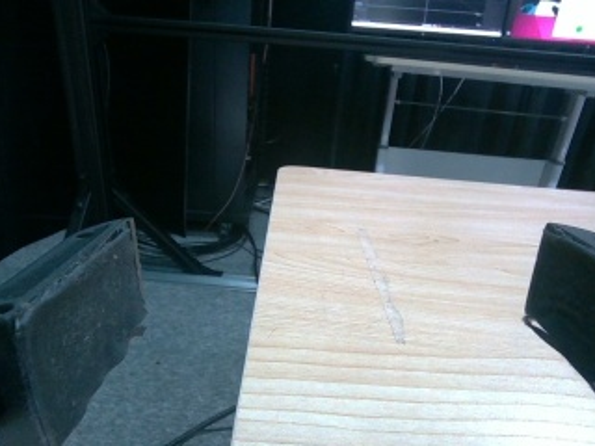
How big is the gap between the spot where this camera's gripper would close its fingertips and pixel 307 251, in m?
0.219

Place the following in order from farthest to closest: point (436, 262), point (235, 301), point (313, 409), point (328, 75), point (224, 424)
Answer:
point (328, 75), point (235, 301), point (224, 424), point (436, 262), point (313, 409)

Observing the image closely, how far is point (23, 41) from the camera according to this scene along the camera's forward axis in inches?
42.32

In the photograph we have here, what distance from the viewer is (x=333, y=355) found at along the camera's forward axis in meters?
0.225

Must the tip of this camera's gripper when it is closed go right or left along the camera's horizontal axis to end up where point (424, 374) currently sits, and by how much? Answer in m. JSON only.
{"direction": "right", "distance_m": 0.059}

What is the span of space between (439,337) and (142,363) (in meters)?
0.792

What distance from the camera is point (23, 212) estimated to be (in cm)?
114.2

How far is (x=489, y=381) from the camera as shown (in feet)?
0.710

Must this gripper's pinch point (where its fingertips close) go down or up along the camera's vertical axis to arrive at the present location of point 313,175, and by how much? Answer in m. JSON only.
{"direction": "up", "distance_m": 0.064}

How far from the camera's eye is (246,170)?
1418 mm

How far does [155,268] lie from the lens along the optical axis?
1.223m

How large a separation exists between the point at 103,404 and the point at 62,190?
0.727 meters

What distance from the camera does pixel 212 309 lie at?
1080 millimetres

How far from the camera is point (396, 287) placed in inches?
11.56

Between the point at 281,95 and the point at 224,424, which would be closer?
the point at 224,424

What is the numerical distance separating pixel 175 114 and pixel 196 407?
852 mm

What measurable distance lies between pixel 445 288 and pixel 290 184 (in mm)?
223

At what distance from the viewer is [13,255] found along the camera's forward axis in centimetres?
111.7

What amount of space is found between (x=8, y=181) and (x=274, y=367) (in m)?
1.178

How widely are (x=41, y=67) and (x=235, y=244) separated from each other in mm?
786

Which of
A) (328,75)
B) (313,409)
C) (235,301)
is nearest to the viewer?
(313,409)

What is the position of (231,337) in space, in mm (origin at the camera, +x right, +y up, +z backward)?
(-161, -280, -983)

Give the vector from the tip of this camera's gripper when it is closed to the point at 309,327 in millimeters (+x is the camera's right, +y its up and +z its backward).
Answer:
(-3, -58, -133)

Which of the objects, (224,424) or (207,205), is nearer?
(224,424)

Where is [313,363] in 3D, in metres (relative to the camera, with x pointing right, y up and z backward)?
(0.009, -0.076, -0.219)

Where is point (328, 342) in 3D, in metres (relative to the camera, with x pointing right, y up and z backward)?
(0.018, -0.070, -0.234)

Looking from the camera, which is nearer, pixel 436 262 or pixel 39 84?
pixel 436 262
